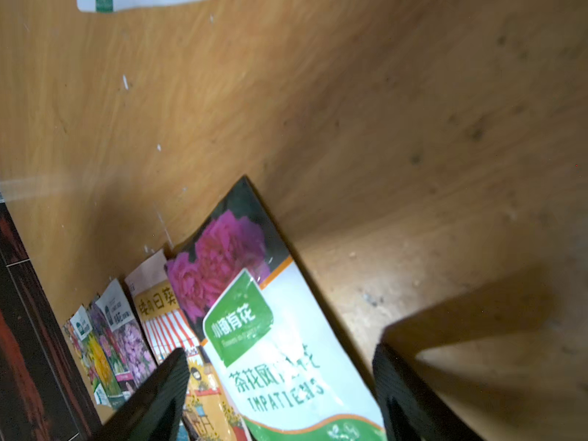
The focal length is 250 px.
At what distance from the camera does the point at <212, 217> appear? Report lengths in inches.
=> 5.2 inches.
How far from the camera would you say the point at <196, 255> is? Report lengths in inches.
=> 5.8 inches.
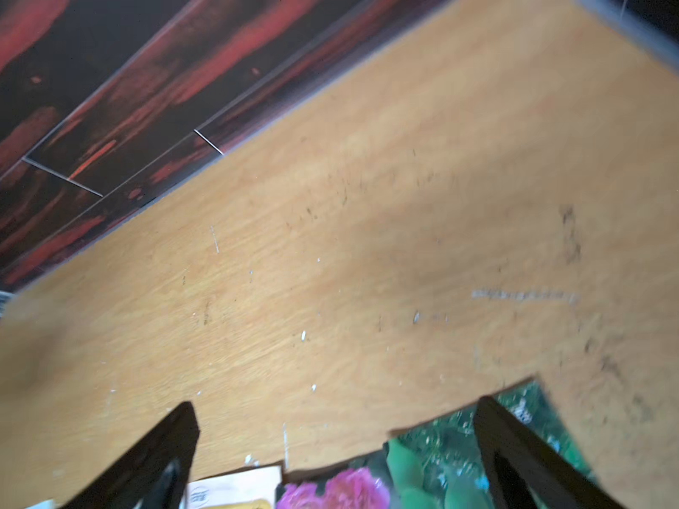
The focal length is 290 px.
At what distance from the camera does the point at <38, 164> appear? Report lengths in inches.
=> 16.9 inches.
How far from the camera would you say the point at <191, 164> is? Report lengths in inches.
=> 19.6 inches.
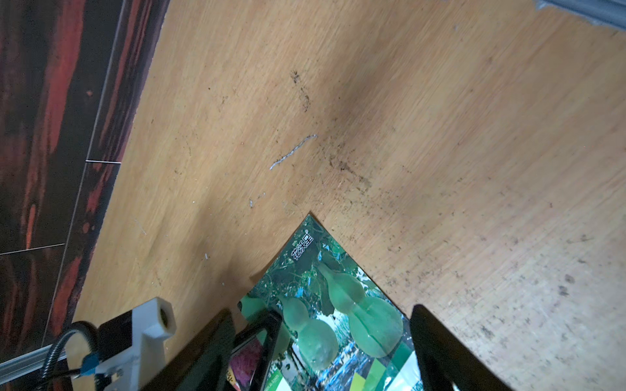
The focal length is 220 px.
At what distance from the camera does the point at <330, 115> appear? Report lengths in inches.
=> 7.8 inches.
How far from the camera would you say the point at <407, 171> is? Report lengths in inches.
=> 6.5 inches.
